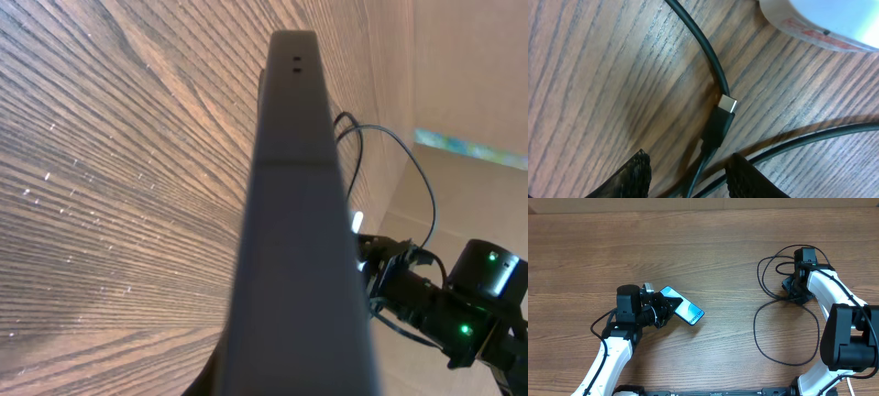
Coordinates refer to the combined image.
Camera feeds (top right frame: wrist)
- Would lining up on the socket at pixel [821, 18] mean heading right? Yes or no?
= Yes
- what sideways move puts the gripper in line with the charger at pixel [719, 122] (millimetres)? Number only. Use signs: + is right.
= 14
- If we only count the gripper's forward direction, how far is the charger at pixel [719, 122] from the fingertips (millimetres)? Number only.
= 13
